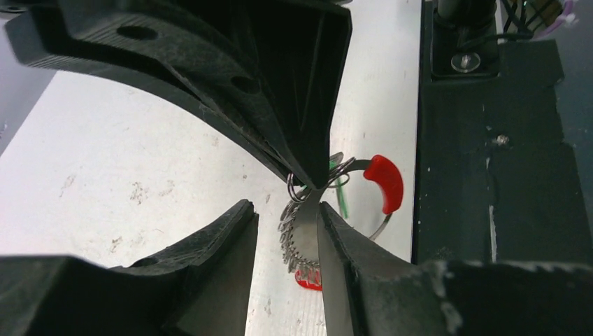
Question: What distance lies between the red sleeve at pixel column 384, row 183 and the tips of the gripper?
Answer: approx 69 mm

